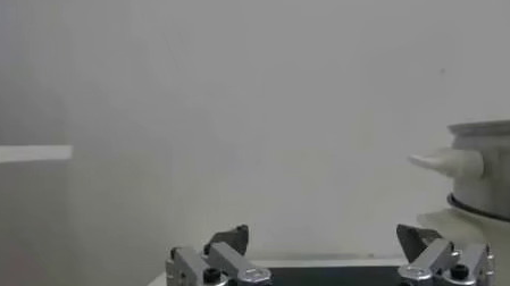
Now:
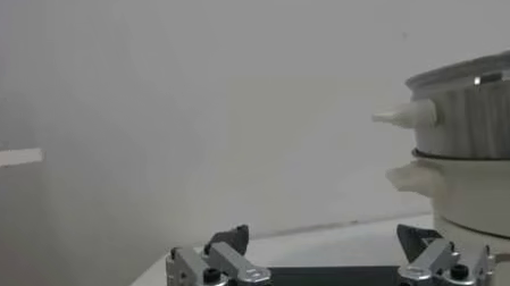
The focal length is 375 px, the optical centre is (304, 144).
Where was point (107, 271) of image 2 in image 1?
[114, 273]
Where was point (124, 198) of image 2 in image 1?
[141, 201]
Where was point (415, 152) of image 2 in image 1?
[450, 199]
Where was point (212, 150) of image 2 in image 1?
[234, 164]
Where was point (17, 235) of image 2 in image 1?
[32, 225]
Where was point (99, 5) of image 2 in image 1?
[142, 10]
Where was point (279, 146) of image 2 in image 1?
[301, 169]
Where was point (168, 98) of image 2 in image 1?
[197, 108]
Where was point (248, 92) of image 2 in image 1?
[276, 111]
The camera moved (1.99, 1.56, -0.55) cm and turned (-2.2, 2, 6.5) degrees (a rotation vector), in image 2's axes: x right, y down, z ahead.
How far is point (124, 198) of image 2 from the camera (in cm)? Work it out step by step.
Match in image 1: (141, 201)
Lens distortion: small
With the camera's turn undone = (141, 201) rotated by (2.2, -2, -6.5) degrees = (133, 206)
Parallax in x = 133 - 124 = 9 px, too small to triangulate
Depth by eye ≈ 68.7 cm
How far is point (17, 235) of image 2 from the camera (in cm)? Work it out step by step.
Match in image 1: (32, 225)
Lens distortion: small
With the camera's turn undone = (32, 225) rotated by (2.2, -2, -6.5) degrees = (25, 243)
Parallax in x = 25 - 17 = 8 px, too small to triangulate
Depth by eye ≈ 70.1 cm
